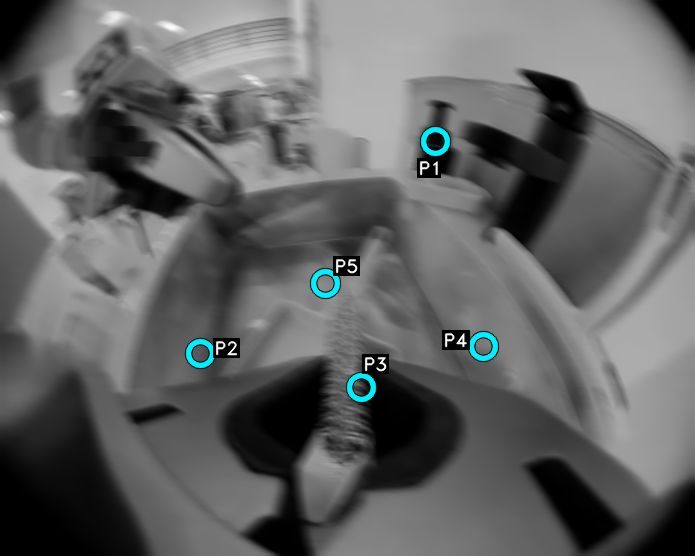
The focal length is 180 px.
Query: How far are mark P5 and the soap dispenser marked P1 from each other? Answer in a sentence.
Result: Taking depth into account, mark P5 and the soap dispenser marked P1 are 30.3cm apart.
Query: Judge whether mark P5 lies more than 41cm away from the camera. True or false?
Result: false
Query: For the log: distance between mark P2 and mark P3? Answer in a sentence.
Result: Measured in 3D, the distance from mark P2 to mark P3 is 23.0cm.
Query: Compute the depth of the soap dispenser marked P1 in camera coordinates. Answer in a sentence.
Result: From where the picture was taken, the soap dispenser marked P1 is about 22.6cm away.
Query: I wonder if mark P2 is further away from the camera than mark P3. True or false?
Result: true
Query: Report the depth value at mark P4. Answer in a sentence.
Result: The camera sees mark P4 at a depth of 16.4cm.
